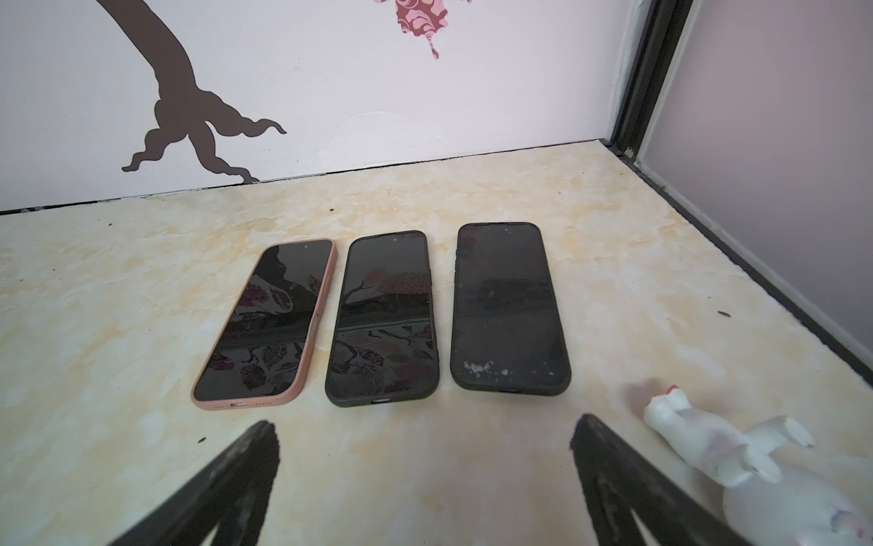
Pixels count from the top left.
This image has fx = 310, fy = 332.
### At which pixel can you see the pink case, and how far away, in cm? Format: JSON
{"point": [311, 339], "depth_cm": 22.3}

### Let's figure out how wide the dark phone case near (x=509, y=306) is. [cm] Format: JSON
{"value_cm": 7.4}

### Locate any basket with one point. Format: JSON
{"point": null}

